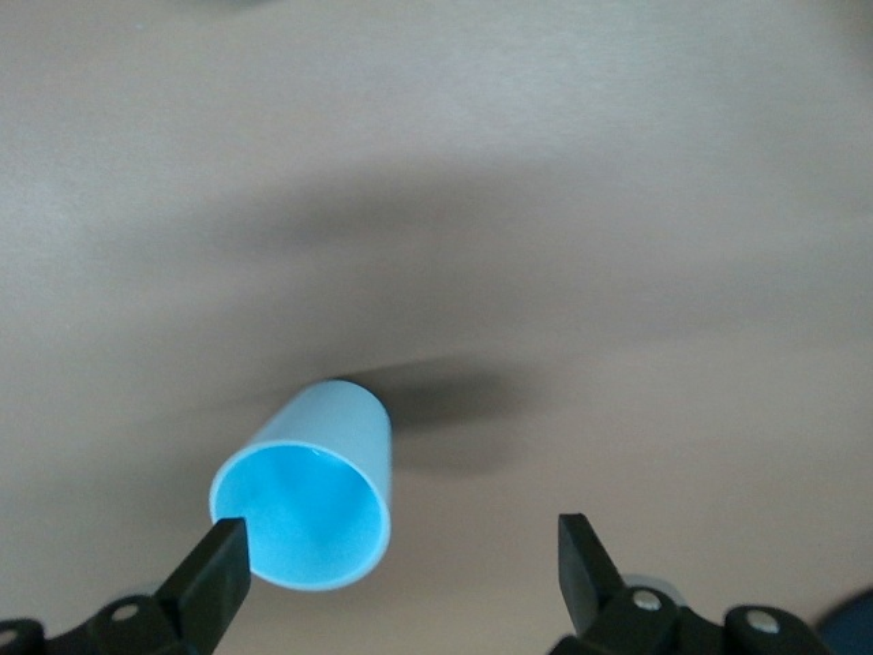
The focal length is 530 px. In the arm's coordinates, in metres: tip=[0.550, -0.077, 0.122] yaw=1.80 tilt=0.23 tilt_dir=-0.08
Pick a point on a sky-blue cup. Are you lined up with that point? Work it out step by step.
Sky-blue cup: at (307, 485)
Going straight down, the gripper lands at: (432, 365)
Error right in the image ~ -0.066 m
Error up in the image ~ -0.058 m
Image right, in the arm's axes = (cos(yaw), sin(yaw)) = (cos(1.80), sin(1.80)) = (-0.227, 0.974)
Image up, in the arm's axes = (-sin(yaw), cos(yaw)) = (-0.974, -0.227)
Move = error right * image right + error up * image up = -0.066 * (-0.227, 0.974) + (-0.058) * (-0.974, -0.227) = (0.071, -0.051) m
Goal = tip + move = (0.550, -0.077) + (0.071, -0.051) = (0.621, -0.128) m
Length of the move = sqrt(0.071**2 + (-0.051)**2) = 0.087 m
Lined up (within 0.02 m)? 0.087 >= 0.02, so no
